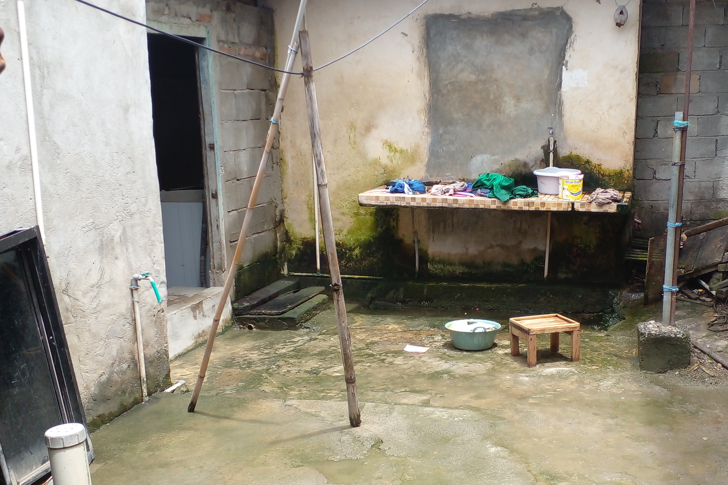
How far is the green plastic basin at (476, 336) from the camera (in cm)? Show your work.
Edge pixels: (445, 327), (501, 327)
Actual size ≈ 36.3 cm
Size in the image = 501 − 445 = 56 px
Focal length ≈ 850 px
Depth = focal length × actual size / size in the image = 850 × 36.3 / 56 = 551.0 cm
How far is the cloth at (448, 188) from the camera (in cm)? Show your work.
Edge pixels: (429, 191), (467, 186)
Actual size ≈ 26.2 cm
Size in the image = √((467 − 429)² + (191 − 186)²) = 38 px
Depth = focal length × actual size / size in the image = 850 × 26.2 / 38 = 586.1 cm
